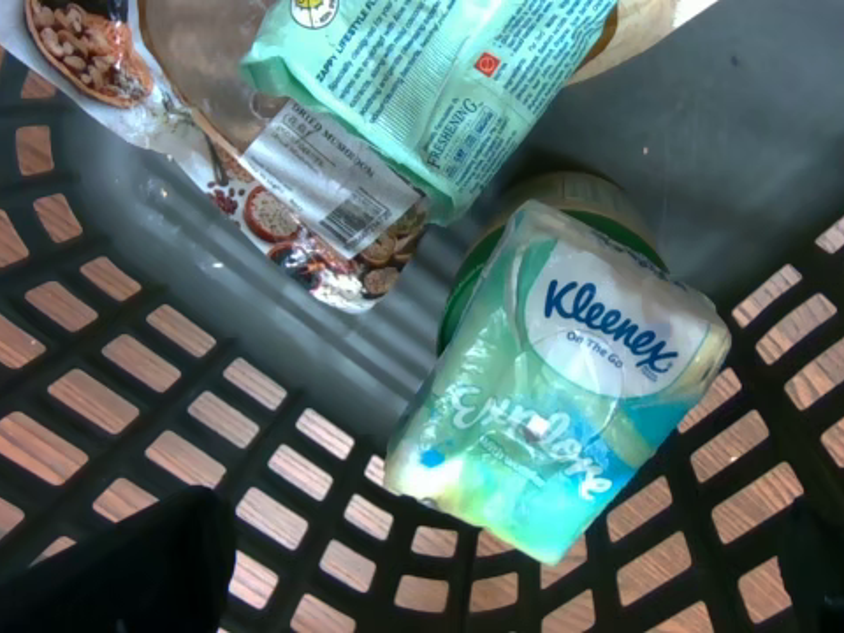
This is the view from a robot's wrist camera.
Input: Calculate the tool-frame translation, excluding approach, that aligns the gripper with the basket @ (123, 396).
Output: Go 12.9 centimeters to the left and 3.8 centimeters down.
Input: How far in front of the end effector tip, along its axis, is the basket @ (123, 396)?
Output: Approximately 9.2 centimeters.
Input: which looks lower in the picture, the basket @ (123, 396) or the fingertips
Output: In the picture, the fingertips appear lower than the basket @ (123, 396).
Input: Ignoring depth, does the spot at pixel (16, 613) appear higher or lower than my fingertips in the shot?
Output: In the shot, the spot at pixel (16, 613) appears lower than the fingertips.
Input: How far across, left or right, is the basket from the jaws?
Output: It's 12.9 centimeters to the left.
